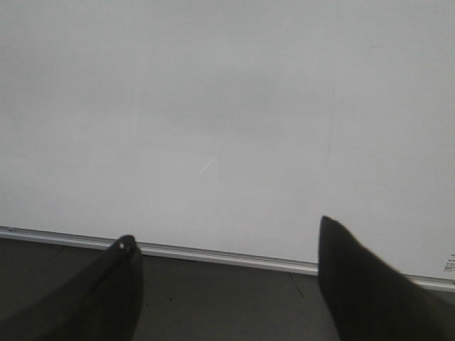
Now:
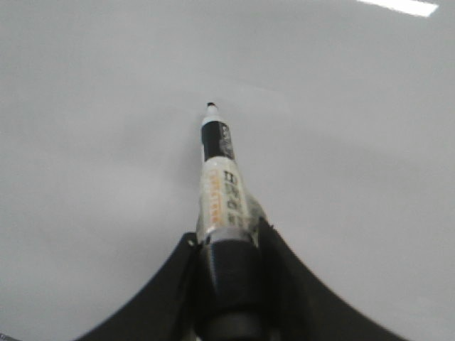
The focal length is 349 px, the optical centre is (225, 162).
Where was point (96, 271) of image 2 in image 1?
[75, 144]
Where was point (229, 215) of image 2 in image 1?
out of view
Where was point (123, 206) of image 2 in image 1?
[82, 79]
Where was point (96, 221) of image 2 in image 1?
[65, 98]
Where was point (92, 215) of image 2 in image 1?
[60, 93]
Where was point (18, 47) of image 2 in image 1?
out of view
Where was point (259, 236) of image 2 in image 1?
on the gripper
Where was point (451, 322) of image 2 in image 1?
[334, 116]
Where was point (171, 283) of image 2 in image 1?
on the gripper
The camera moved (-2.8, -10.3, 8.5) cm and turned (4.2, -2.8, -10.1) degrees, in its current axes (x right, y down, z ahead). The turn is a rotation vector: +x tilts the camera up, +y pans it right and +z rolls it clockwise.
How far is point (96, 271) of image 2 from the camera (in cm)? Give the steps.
Match in image 1: (75, 144)
Lens distortion: small
With the camera's turn undone = (75, 144) rotated by (-4.2, 2.8, 10.1) degrees = (98, 146)
Disparity in y = 146 - 271 = -125 px
Pixels from centre = 146 - 162 = -16 px
Depth = (focal length * move down - pixels from centre * move ahead) / disparity = (349 * (-10.3) - (-16) * 8.5) / (-125) = (-3594.7 - (-136)) / (-125) = -3458.7 / (-125) = 27.7 cm
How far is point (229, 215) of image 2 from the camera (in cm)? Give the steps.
Match in image 1: out of view, so can't triangulate
Depth ≈ 11.1 cm
